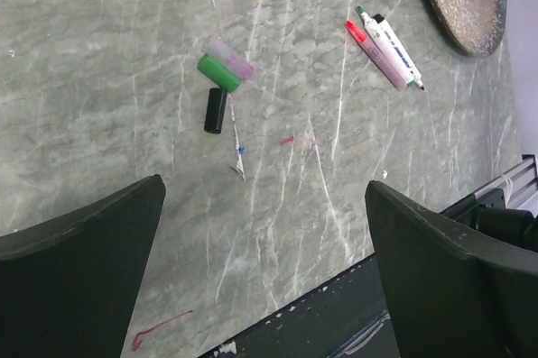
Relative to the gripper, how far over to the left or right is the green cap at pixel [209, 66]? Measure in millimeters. Should be 42 millimeters to the left.
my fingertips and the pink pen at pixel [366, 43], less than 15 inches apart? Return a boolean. true
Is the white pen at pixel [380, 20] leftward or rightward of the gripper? The answer is right.
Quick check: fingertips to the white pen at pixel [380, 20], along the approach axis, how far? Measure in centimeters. Something like 25.3 centimeters.
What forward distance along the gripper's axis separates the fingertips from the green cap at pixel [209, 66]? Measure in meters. That'd be 0.113 meters.
